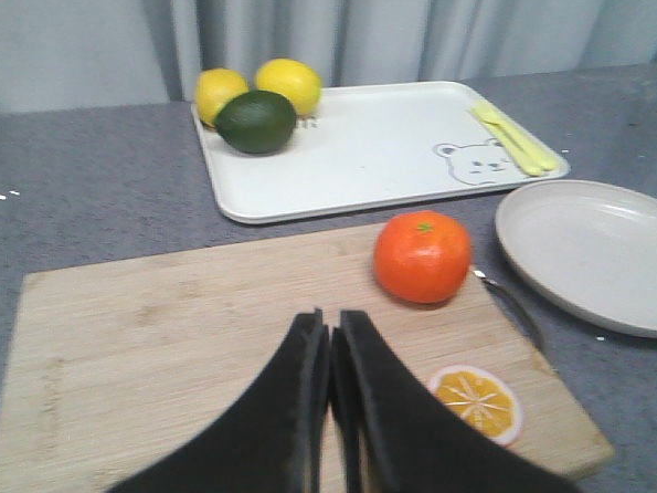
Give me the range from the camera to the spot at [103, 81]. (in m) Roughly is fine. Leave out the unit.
0.63
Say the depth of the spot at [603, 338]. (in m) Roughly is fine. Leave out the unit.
0.41
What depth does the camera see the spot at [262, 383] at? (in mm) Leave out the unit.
89
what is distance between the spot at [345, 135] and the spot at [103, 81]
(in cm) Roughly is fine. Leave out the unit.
29
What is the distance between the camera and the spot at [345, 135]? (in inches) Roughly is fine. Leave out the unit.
25
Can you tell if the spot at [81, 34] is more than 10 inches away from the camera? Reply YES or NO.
YES
